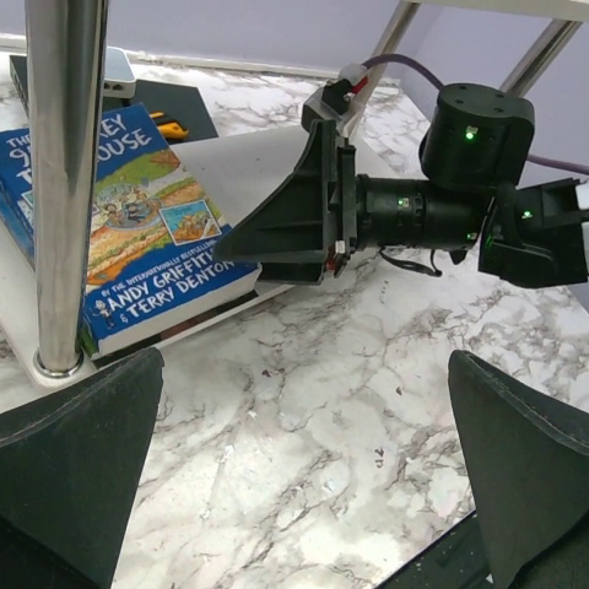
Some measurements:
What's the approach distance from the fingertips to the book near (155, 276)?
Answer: Approx. 15.5 cm.
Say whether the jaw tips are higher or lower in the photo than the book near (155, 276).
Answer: Lower.
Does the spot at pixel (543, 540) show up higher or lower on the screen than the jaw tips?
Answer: Lower.
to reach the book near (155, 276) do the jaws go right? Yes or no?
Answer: no
